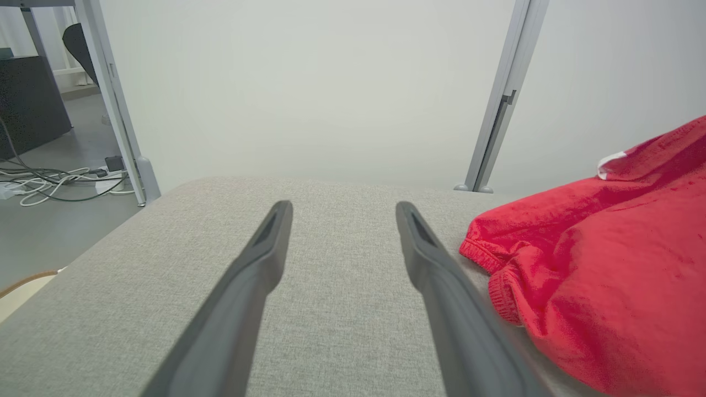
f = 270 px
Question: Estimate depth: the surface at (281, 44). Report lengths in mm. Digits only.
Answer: 631

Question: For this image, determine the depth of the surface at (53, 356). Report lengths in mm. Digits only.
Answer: 196

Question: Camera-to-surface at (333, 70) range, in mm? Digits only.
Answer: 647

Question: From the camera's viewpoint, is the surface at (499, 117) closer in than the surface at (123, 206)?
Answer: Yes.

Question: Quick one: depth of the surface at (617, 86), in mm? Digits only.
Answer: 597

